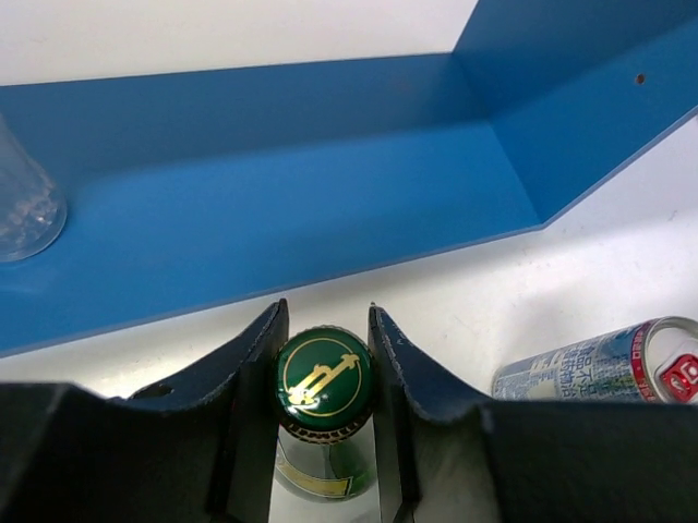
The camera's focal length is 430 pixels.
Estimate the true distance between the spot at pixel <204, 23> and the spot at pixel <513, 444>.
445mm
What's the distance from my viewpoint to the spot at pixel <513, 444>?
32mm
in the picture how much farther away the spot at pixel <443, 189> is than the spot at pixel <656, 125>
100mm
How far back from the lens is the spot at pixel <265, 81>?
364mm
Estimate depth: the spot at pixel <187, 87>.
344mm
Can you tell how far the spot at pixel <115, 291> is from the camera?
271mm
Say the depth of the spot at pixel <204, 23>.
383mm
